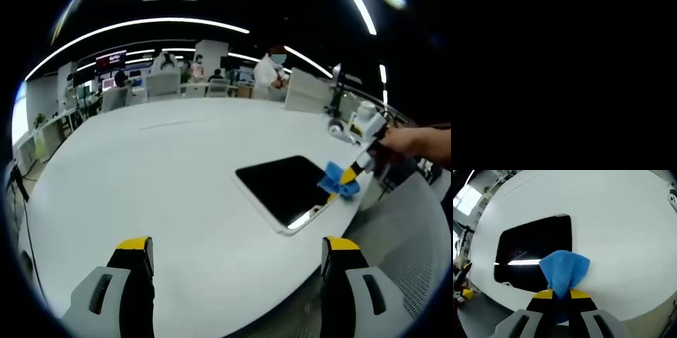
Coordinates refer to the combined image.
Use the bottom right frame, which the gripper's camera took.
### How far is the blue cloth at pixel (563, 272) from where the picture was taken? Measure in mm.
99 mm.

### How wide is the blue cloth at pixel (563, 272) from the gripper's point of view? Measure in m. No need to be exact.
Maybe 0.06 m.

